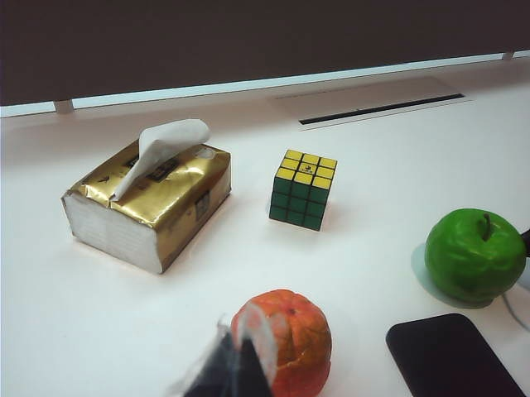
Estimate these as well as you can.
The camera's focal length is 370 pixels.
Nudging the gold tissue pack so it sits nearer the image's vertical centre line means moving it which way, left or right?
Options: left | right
right
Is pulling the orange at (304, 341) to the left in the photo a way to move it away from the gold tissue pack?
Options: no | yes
no
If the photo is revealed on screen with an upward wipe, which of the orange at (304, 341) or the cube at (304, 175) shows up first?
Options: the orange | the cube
the orange
